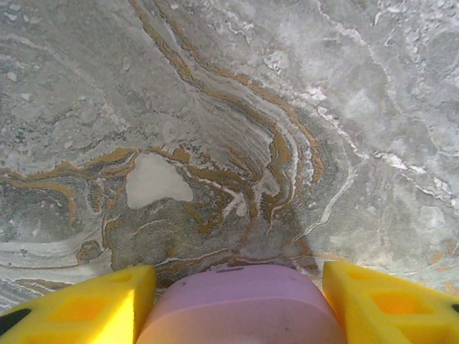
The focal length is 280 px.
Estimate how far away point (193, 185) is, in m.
0.09
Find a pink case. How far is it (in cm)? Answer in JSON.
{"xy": [255, 304], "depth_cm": 7.1}
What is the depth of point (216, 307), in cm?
7.1
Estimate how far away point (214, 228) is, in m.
0.09
